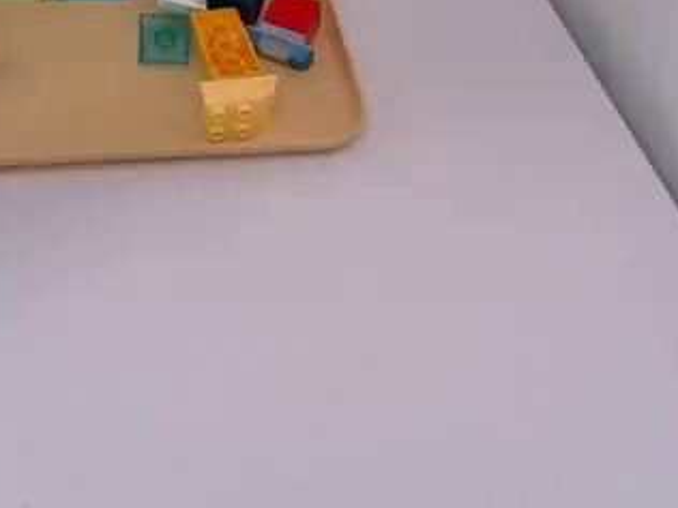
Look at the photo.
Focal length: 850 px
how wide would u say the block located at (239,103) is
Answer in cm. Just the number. 4.1
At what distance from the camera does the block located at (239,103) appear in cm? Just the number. 50.0
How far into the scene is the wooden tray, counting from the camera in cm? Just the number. 52.7
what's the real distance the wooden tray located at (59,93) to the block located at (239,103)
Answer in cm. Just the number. 11.9
